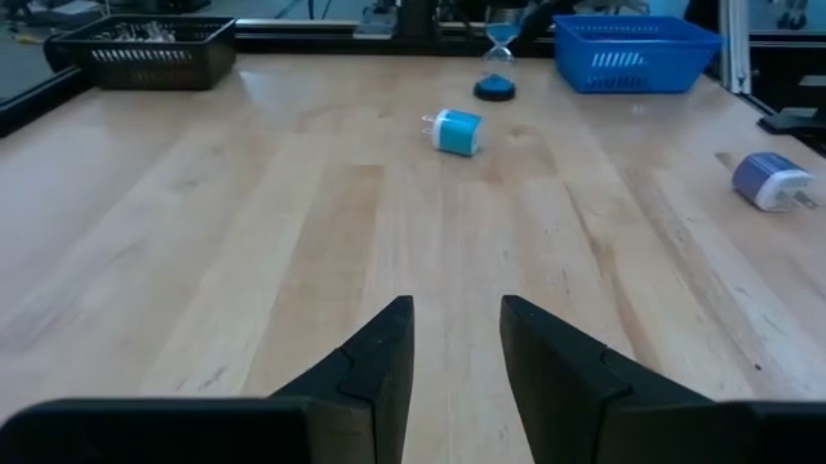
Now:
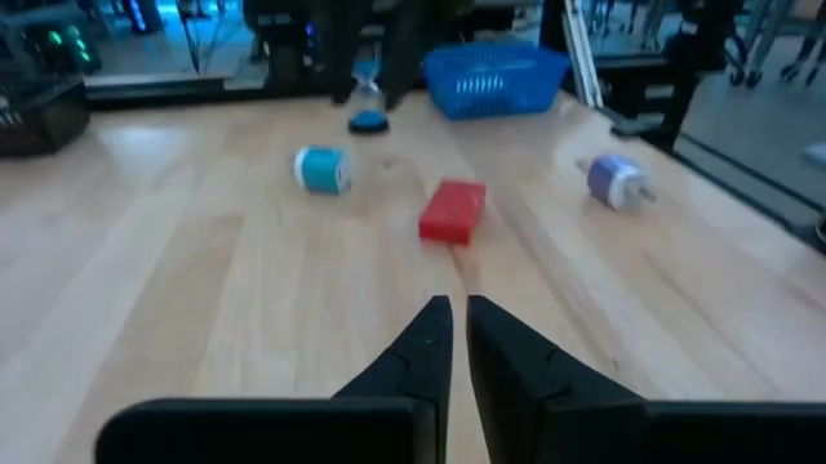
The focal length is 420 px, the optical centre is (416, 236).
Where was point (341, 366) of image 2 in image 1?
[485, 321]
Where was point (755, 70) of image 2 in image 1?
out of view
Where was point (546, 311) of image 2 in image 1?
[683, 302]
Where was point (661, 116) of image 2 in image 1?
[812, 110]
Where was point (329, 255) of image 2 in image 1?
[466, 217]
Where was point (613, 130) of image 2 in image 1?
[762, 123]
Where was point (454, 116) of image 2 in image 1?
[584, 89]
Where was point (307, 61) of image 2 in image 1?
[435, 16]
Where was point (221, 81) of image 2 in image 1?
[351, 30]
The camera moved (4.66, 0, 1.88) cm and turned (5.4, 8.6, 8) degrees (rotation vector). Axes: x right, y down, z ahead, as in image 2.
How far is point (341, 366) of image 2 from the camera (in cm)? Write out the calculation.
Same point in image 1: (485, 321)
Lens distortion: small
With the camera's turn undone = (485, 321) rotated by (-5.4, -8.6, -8) degrees = (436, 355)
Shift in x = 436 - 341 = 95 px
Pixels from centre = 436 - 416 = 20 px
Depth = (focal length * move right - pixels from centre * move ahead) / shift = (420 * 4.66 - 20 * 1.88) / 95 = (1957.2 - 37.6) / 95 = 1919.6 / 95 = 20.2 cm
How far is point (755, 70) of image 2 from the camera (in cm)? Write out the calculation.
Same point in image 1: out of view, so can't triangulate
Estimated depth ≈ 327.3 cm
